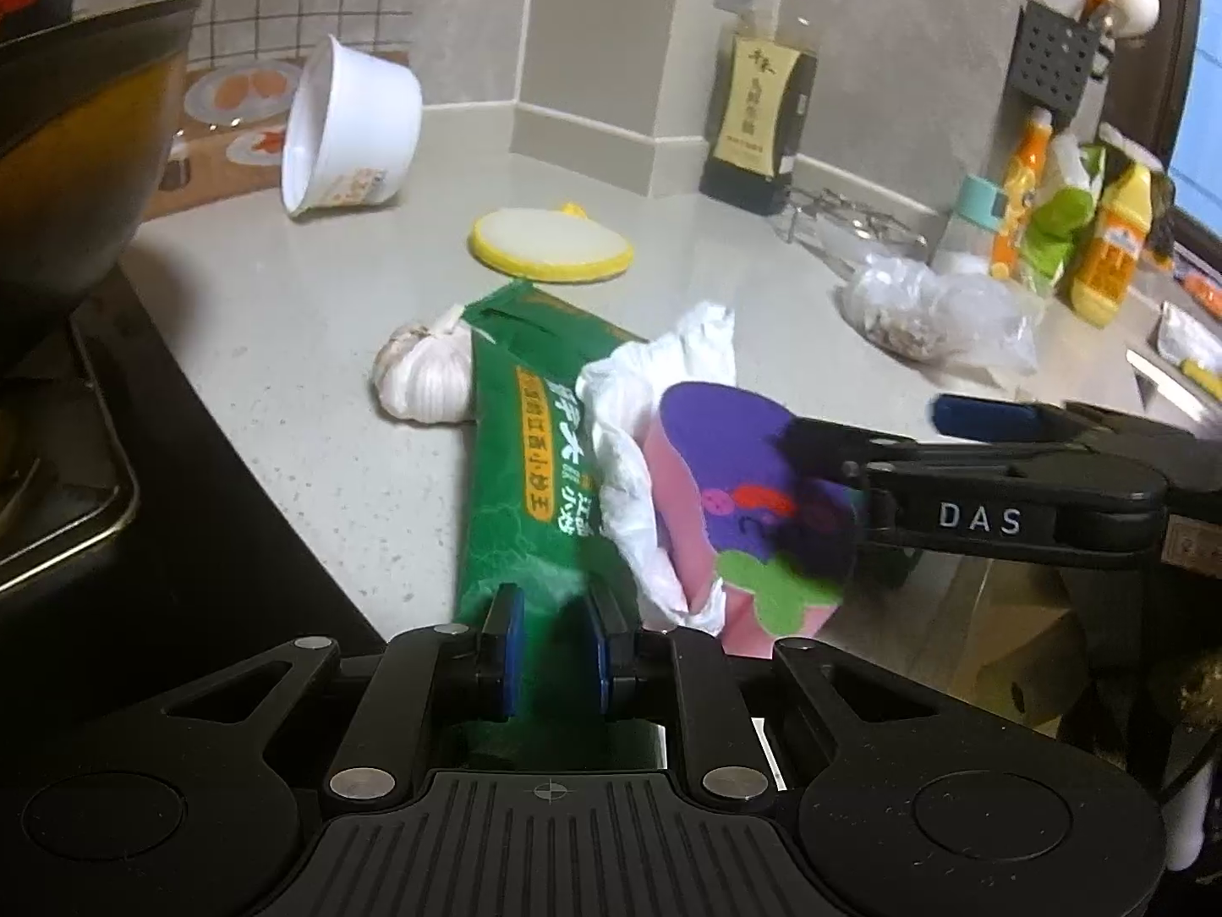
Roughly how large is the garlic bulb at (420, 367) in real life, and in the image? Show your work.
Real size ≈ 4.1 cm
Edges: (420, 323), (422, 424)
Size in the image = √((422 − 420)² + (424 − 323)²) = 101 px
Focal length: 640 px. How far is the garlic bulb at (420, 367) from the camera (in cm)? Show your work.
Depth = focal length × real size ÷ size in the image = 640 × 4.1 ÷ 101 = 26.0 cm
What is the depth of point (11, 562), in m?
0.151
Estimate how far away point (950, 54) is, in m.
0.455
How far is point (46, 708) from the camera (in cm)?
12.5
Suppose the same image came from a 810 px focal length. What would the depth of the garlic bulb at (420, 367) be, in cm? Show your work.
Depth = focal length × real size ÷ size in the image = 810 × 4.1 ÷ 101 = 32.9 cm
